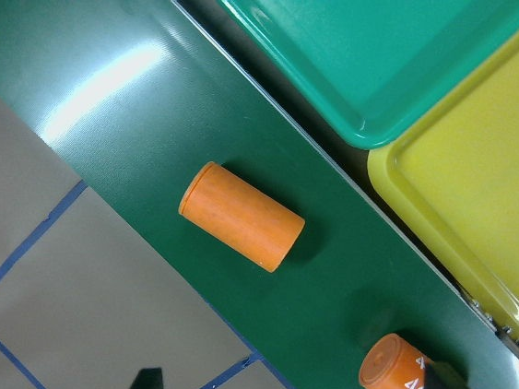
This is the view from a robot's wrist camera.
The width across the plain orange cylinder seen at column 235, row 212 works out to four centimetres.
